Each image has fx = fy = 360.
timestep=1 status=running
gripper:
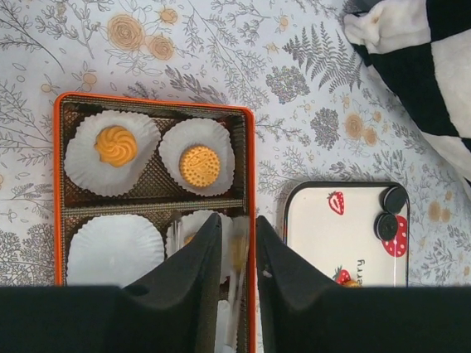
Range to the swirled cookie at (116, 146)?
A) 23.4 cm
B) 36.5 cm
B
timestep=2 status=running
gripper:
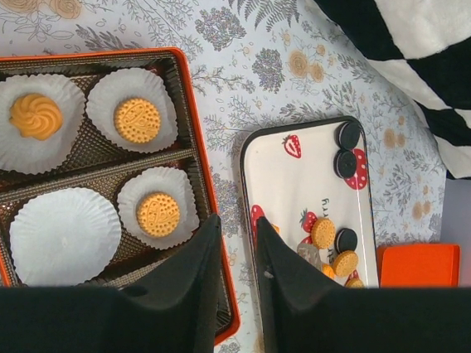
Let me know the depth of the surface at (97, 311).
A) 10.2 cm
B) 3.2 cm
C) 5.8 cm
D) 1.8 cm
B
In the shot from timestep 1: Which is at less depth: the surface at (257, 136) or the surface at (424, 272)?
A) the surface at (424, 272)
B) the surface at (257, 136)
B
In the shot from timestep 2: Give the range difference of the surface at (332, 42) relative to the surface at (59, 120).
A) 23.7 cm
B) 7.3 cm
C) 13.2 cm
A
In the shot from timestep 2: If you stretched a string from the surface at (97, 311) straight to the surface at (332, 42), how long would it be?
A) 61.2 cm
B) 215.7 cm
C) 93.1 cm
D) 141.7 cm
A
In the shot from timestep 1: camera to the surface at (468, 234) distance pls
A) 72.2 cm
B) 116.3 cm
A
